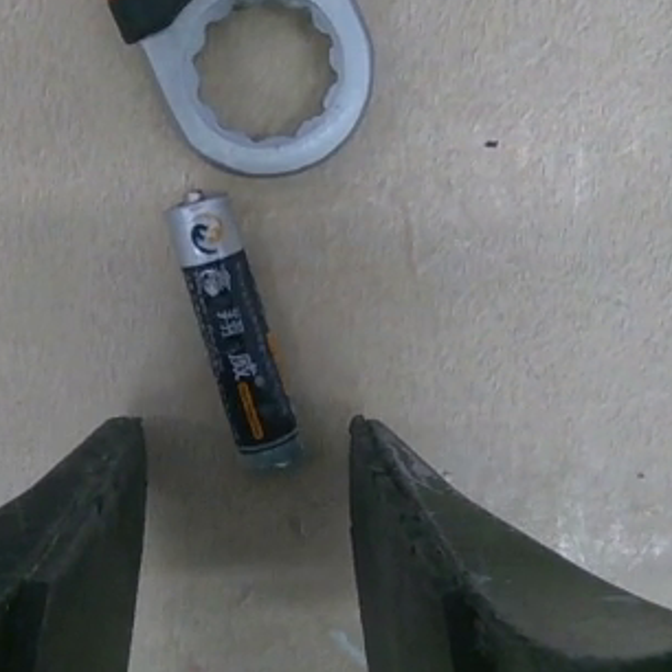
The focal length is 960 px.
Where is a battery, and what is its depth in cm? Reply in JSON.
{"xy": [236, 326], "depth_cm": 14.2}
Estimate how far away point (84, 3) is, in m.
0.14
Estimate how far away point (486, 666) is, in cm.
6.3
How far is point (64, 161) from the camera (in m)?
0.15
